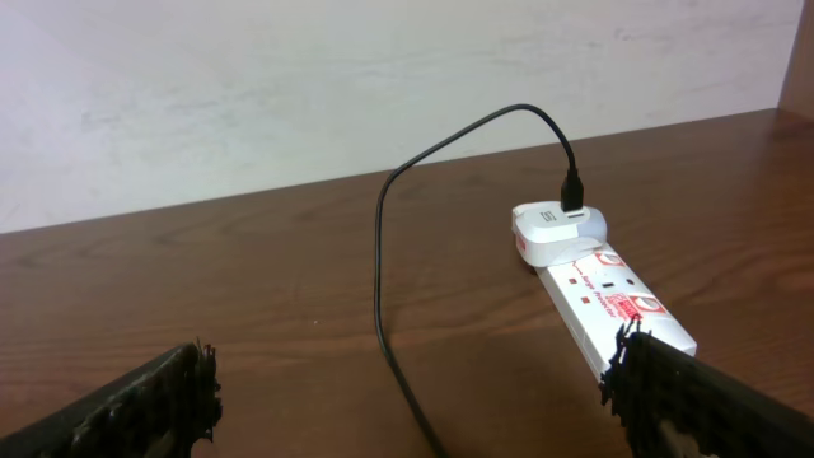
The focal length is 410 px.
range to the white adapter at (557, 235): 34.1 centimetres
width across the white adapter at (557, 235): 7.6 centimetres
